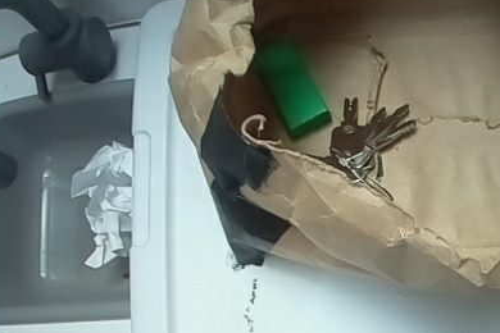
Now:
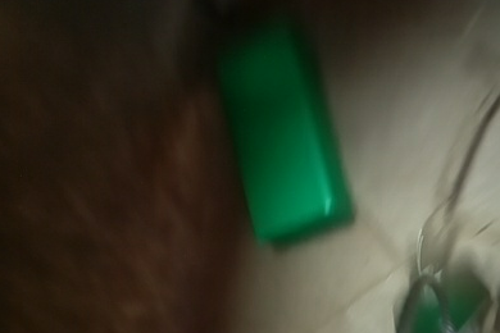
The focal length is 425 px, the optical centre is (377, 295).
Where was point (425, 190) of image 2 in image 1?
[361, 105]
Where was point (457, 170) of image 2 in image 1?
[373, 96]
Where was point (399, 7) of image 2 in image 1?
[336, 31]
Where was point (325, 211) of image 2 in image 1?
[322, 114]
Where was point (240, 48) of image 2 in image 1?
[266, 48]
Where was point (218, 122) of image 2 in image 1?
[252, 85]
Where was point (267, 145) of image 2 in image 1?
[288, 89]
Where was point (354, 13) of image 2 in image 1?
[315, 34]
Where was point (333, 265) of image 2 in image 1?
[324, 144]
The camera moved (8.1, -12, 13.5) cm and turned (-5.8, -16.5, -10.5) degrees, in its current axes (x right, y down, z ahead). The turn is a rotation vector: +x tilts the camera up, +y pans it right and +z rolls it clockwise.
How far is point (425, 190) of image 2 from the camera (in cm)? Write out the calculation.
In image 1: (361, 105)
Lens distortion: small
Without the rotation = (361, 105) rotated by (5.8, 16.5, 10.5) degrees = (531, 53)
Disparity in y = 53 - 190 = -137 px
Pixels from centre = 53 - 295 = -242 px
Depth = (focal length * move down - pixels from centre * move ahead) / disparity = (425 * (-12) - (-242) * 13.5) / (-137) = (-5100 - (-3267)) / (-137) = -1833 / (-137) = 13.4 cm
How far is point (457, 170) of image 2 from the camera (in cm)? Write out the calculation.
In image 1: (373, 96)
Lens distortion: small
Without the rotation = (373, 96) rotated by (5.8, 16.5, 10.5) degrees = (547, 43)
Disparity in y = 43 - 170 = -127 px
Pixels from centre = 43 - 295 = -252 px
Depth = (focal length * move down - pixels from centre * move ahead) / disparity = (425 * (-12) - (-252) * 13.5) / (-127) = (-5100 - (-3402)) / (-127) = -1698 / (-127) = 13.4 cm
